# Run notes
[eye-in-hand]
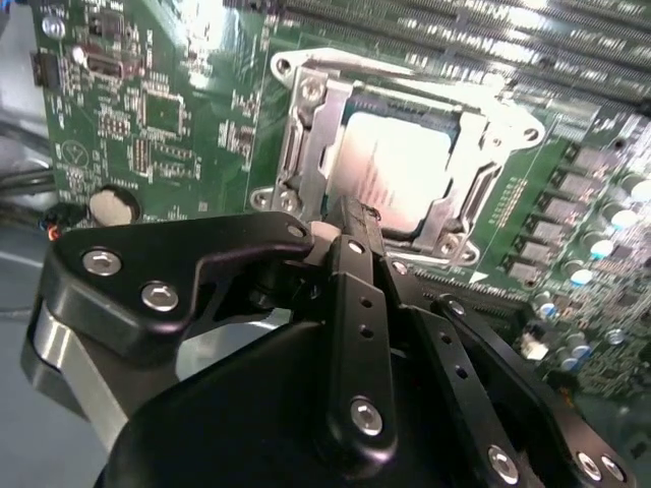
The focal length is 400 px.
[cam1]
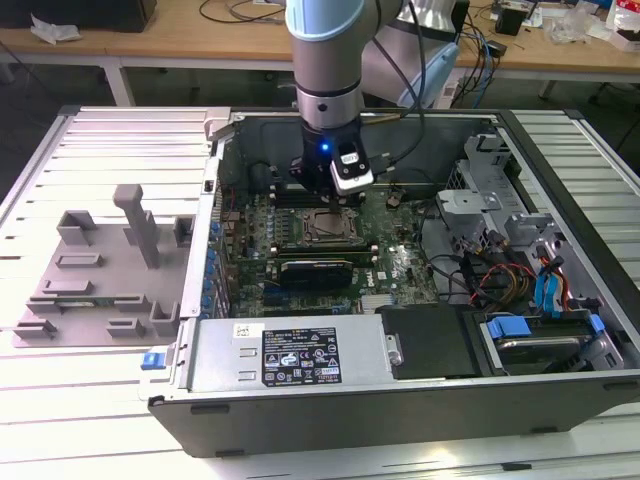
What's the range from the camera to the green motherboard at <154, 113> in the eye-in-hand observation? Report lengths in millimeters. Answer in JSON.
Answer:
{"result_mm": 164}
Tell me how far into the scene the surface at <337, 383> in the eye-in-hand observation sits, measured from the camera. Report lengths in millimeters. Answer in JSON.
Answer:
{"result_mm": 66}
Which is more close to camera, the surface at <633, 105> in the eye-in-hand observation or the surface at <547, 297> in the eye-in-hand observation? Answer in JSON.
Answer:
{"result": "surface at <633, 105> in the eye-in-hand observation"}
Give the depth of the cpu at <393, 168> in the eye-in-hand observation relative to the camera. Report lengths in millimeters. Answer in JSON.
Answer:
{"result_mm": 156}
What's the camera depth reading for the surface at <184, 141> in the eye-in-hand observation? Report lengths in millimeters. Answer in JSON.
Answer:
{"result_mm": 169}
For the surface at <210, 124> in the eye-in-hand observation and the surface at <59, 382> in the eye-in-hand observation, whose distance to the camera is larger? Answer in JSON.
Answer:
{"result": "surface at <210, 124> in the eye-in-hand observation"}
